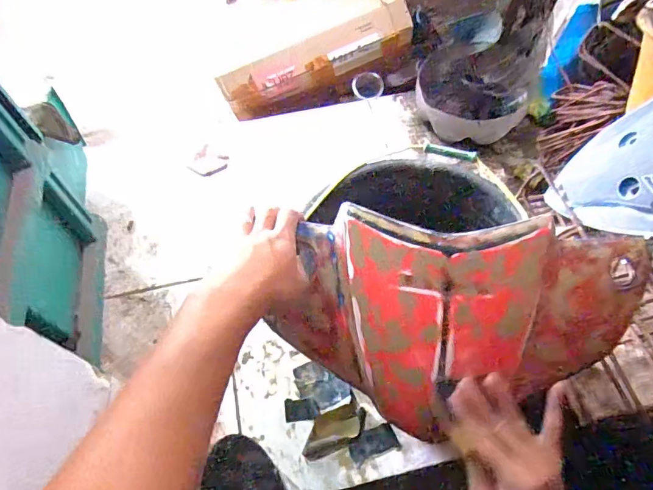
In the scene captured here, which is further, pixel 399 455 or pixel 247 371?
pixel 247 371

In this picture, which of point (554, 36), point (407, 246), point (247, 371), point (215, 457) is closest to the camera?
point (407, 246)

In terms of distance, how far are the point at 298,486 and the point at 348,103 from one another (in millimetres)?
830

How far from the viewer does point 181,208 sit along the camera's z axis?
948mm

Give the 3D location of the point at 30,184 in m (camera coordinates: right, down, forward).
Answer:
(-0.444, -0.091, 0.667)

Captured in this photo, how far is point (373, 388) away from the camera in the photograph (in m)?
0.420

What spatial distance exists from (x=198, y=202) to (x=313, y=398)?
480mm

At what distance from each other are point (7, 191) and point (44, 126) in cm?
20.3

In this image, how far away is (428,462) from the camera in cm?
67.3

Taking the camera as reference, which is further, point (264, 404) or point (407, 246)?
point (264, 404)

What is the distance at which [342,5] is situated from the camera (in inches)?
41.19

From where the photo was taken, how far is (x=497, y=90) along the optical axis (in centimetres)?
98.6

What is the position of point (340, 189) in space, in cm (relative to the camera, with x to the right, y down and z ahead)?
(2.0, -7.6, 61.6)

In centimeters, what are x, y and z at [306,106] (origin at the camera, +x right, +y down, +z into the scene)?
(-4.7, -32.9, 106.2)

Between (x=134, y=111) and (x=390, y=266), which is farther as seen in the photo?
(x=134, y=111)

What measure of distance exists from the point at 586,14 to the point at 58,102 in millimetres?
1029

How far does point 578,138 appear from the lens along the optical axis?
2.808ft

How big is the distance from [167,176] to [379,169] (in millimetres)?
560

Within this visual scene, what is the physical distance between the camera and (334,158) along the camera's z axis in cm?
101.8

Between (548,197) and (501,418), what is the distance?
42.8 cm

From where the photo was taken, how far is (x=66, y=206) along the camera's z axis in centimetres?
76.6

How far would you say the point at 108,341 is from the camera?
79.7 cm

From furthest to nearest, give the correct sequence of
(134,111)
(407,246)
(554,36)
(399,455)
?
(134,111) > (554,36) > (399,455) > (407,246)
